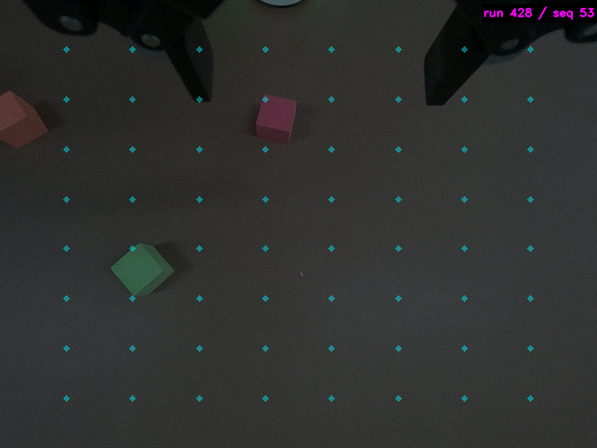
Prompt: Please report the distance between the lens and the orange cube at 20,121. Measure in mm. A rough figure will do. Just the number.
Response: 609

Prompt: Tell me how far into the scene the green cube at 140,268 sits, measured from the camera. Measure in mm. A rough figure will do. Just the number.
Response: 568

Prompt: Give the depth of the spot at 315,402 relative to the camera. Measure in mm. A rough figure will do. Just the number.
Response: 601

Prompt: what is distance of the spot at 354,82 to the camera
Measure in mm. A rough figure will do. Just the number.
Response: 707

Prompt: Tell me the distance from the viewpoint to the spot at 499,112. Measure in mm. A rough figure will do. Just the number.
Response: 708

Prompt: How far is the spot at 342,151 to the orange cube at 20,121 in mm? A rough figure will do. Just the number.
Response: 562

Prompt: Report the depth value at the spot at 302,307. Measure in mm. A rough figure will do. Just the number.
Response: 627

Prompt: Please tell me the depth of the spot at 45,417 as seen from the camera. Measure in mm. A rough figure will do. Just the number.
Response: 581

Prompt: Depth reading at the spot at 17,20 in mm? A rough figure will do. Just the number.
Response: 699

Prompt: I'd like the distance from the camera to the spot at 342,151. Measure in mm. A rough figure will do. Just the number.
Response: 680

